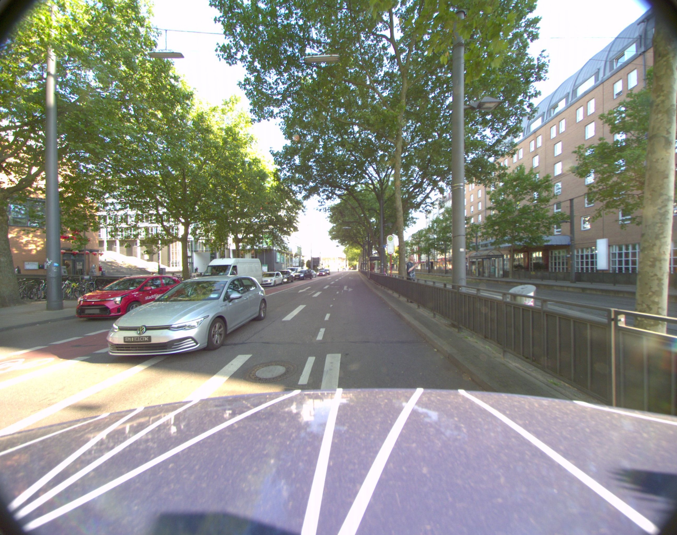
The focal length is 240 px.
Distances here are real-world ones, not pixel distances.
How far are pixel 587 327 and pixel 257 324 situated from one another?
6917mm

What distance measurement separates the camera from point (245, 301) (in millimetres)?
6312

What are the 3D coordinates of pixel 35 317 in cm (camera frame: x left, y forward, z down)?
(1105, 865, 171)

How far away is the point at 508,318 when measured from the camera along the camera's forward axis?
332 cm

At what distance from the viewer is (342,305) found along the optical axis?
10674mm

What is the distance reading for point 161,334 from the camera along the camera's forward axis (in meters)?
4.00

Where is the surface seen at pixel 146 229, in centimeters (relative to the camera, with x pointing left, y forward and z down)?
(1996, 2452, -415)

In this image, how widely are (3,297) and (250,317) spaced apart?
42.3 ft

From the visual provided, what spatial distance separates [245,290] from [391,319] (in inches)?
176

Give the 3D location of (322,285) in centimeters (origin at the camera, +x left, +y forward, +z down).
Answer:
(176, 2397, 150)

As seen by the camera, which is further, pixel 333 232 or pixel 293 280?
pixel 333 232

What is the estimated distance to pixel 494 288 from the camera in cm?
1812

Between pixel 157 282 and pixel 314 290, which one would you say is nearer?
pixel 157 282

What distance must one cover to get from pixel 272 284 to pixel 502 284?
21225 millimetres

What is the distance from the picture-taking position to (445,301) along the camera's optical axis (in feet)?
18.1

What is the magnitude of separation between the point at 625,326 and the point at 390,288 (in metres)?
7.99

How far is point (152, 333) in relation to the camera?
4019 millimetres

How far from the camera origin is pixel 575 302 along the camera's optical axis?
426 inches

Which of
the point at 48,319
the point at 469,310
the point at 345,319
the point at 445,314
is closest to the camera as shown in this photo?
the point at 469,310

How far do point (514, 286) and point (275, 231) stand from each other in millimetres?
28692

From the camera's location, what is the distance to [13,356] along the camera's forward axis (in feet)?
16.8

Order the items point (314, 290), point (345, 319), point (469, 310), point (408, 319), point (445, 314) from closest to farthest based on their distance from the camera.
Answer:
point (469, 310), point (445, 314), point (408, 319), point (345, 319), point (314, 290)

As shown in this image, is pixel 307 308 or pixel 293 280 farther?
pixel 293 280
